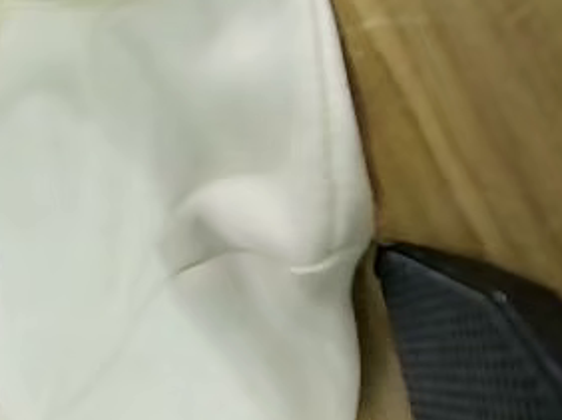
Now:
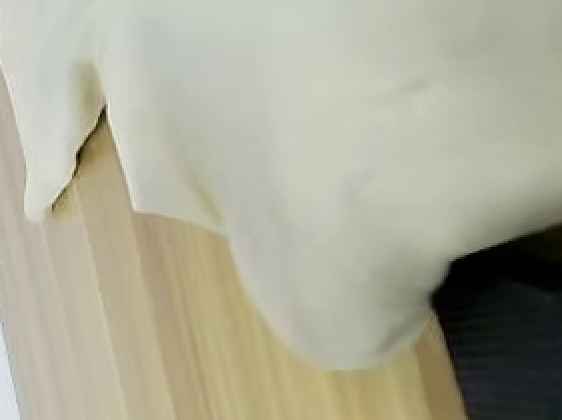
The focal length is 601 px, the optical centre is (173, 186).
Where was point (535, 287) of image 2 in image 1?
on the gripper
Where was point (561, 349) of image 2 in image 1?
on the gripper
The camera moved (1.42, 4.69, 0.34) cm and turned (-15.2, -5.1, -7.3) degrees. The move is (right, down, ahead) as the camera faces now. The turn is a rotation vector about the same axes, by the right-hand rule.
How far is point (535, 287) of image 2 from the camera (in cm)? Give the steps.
Match in image 1: it moves with the camera, so can't triangulate
Estimated depth ≈ 6.9 cm
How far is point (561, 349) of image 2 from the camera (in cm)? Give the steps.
Match in image 1: it moves with the camera, so can't triangulate
Estimated depth ≈ 6.5 cm
